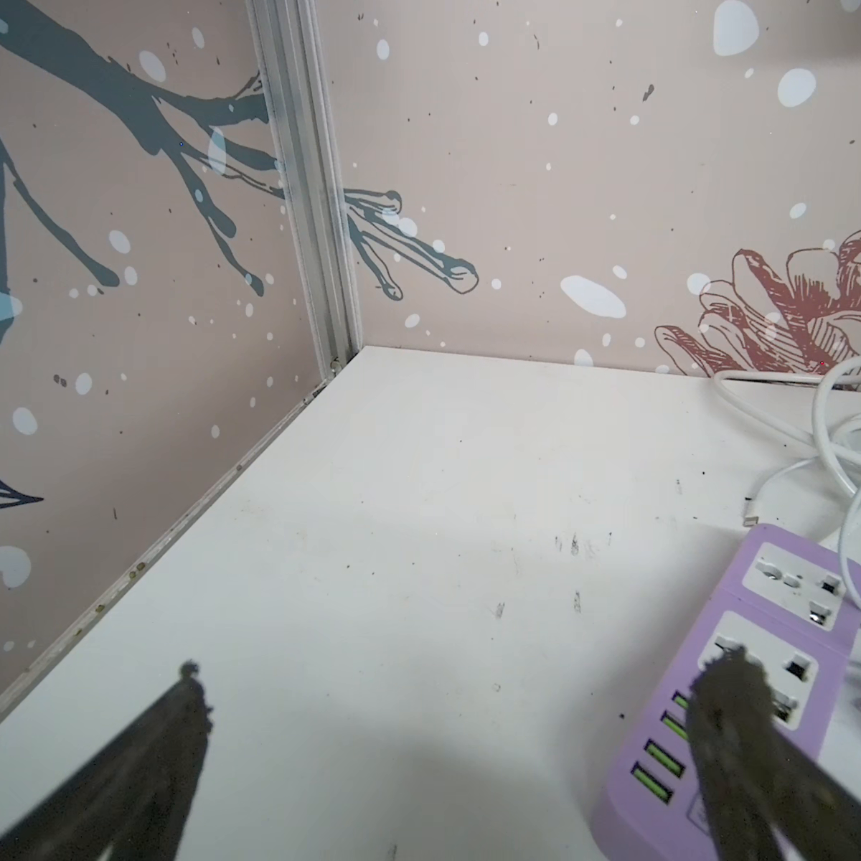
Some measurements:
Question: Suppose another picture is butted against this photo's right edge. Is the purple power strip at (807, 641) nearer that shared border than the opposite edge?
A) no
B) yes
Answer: B

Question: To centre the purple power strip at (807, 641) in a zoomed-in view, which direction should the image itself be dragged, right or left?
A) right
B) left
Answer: B

